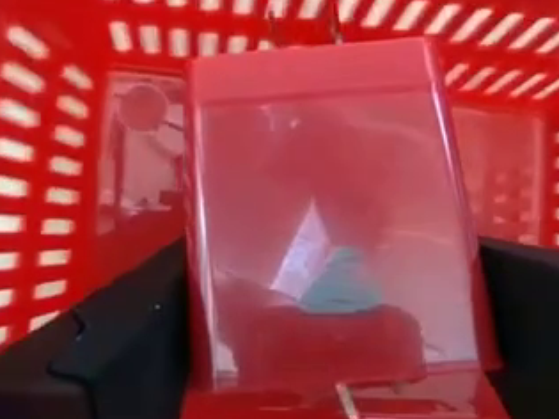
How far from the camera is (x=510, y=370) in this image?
0.290 feet

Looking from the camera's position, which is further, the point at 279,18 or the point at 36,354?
the point at 279,18

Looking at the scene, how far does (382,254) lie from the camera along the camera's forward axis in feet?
0.278

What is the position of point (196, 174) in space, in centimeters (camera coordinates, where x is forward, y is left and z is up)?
(8.9, 1.3, 0.5)

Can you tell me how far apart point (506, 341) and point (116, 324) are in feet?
0.187

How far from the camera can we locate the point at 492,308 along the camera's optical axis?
0.299 ft

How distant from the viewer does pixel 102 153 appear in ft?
0.486

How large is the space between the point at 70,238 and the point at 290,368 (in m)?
0.078

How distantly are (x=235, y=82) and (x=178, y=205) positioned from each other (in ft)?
0.211

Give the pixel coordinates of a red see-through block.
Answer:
[327, 205]

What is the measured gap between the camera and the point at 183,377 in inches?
3.61

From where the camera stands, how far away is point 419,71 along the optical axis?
3.57 inches

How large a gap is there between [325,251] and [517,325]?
0.030m

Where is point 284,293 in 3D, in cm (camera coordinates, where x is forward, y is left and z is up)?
(8.4, -0.1, -1.2)

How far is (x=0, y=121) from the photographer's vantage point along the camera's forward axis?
10.3 centimetres

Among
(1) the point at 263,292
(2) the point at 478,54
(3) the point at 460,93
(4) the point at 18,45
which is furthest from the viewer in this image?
(3) the point at 460,93

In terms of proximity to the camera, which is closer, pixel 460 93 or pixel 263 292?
pixel 263 292

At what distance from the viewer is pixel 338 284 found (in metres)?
0.084
